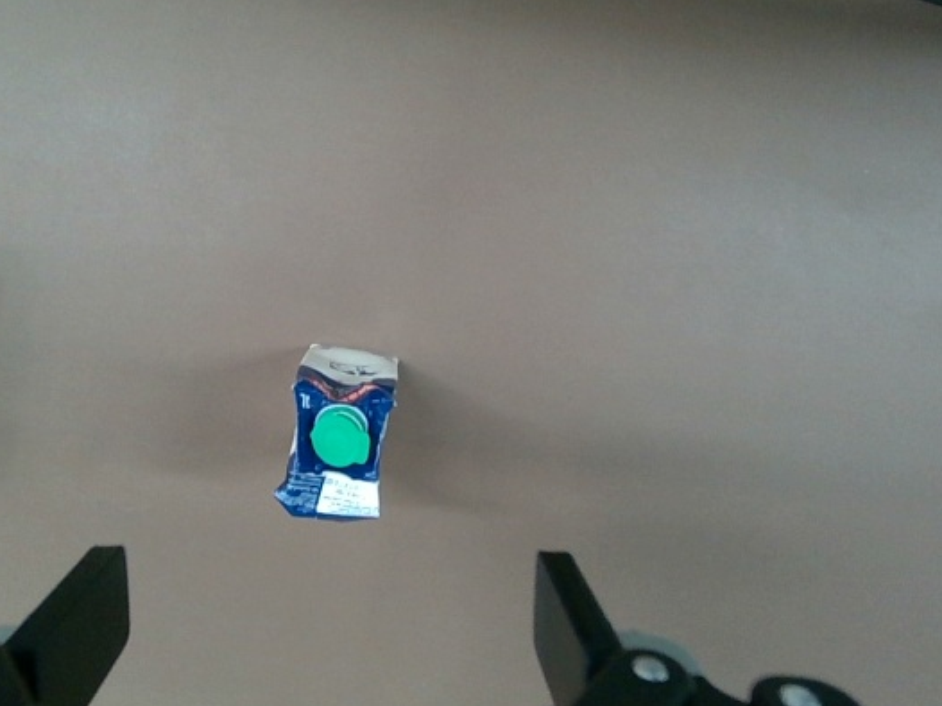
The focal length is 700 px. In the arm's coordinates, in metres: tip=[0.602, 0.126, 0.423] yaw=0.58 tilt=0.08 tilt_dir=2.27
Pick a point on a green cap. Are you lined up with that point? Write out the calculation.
Green cap: pixel (341, 439)
Where the gripper would land: (366, 399)
Offset right in the image ≈ -0.015 m
Offset up in the image ≈ -0.021 m
Image right, in the arm's axes = (cos(yaw), sin(yaw)) = (cos(0.58), sin(0.58)) = (0.836, 0.548)
Image up, in the arm's axes = (-sin(yaw), cos(yaw)) = (-0.548, 0.836)
Move = offset right × image right + offset up × image up = -0.015 × (0.836, 0.548) + (-0.021) × (-0.548, 0.836) = (-0.001, -0.026) m
Goal = tip + move = (0.602, 0.126) + (-0.001, -0.026) = (0.601, 0.100) m
Distance to move = √((-0.001)² + (-0.026)²) = 0.026 m
Lined up (within 0.02 m)? 0.026 ≥ 0.02, so no
